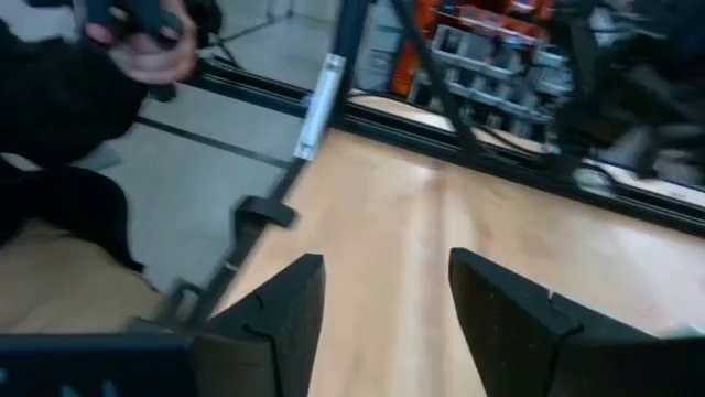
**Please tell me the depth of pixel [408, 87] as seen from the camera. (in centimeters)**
230 centimeters

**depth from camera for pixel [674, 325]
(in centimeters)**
37 centimeters

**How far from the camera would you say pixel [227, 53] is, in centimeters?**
58 centimeters

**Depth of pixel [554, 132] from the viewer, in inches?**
20 inches

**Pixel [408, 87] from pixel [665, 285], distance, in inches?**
81 inches

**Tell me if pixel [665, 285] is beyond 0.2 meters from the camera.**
Yes

